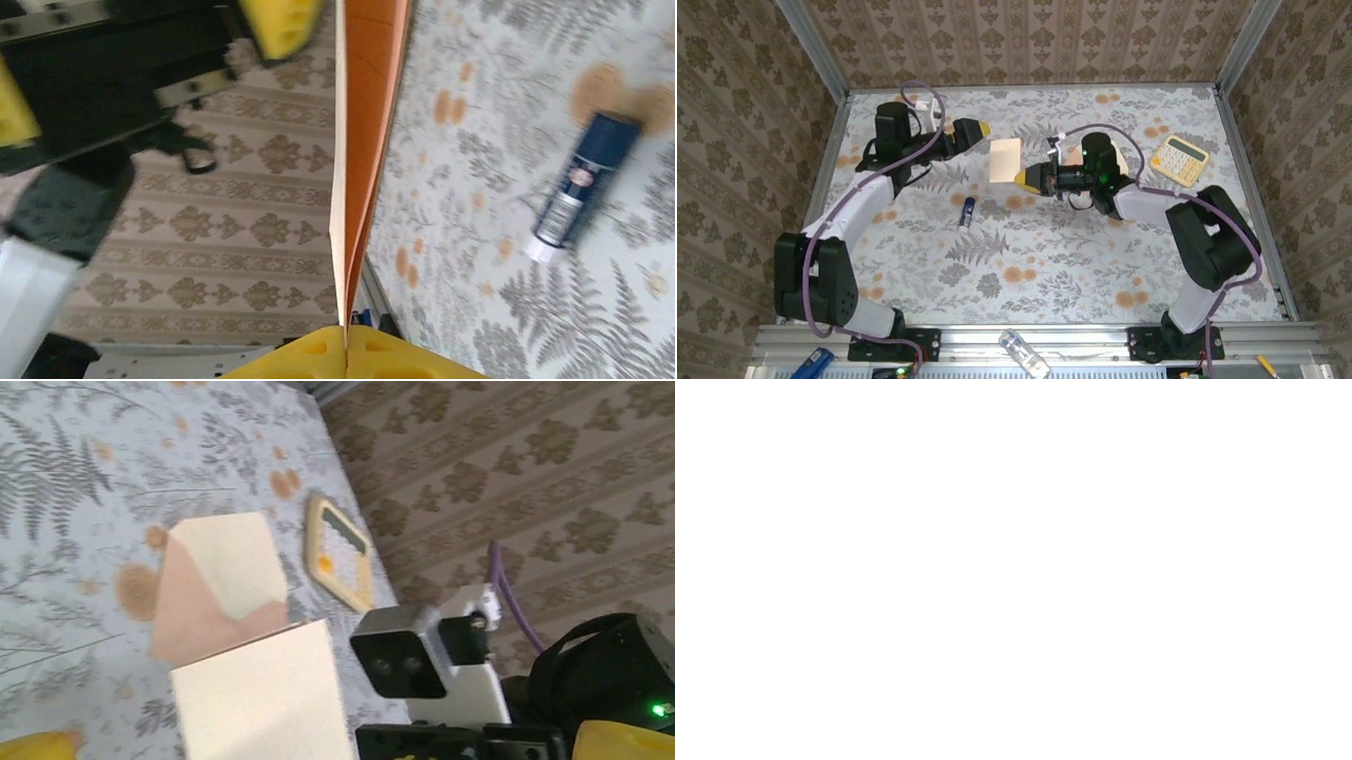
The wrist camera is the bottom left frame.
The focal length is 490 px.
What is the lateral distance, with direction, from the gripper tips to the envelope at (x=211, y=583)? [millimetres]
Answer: Left by 93 millimetres
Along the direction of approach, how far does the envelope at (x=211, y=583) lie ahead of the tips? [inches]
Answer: Approximately 12.9 inches
